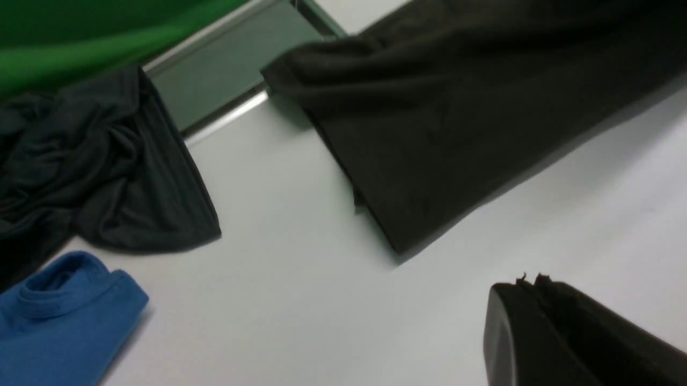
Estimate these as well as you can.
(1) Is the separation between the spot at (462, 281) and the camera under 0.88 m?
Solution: yes
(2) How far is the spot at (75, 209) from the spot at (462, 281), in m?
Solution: about 0.332 m
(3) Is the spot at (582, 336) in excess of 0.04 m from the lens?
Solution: yes
